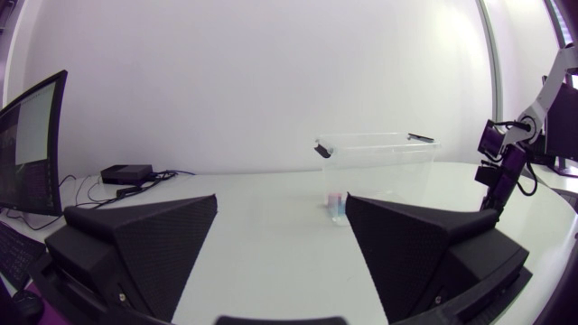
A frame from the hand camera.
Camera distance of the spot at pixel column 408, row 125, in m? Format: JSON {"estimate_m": 0.789}
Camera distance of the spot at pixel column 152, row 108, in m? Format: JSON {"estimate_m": 0.738}
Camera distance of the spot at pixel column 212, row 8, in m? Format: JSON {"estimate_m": 0.656}
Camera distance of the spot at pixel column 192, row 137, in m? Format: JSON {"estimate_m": 0.774}
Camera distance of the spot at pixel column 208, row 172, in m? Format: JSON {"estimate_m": 0.808}
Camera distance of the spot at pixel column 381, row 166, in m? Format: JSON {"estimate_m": 0.380}
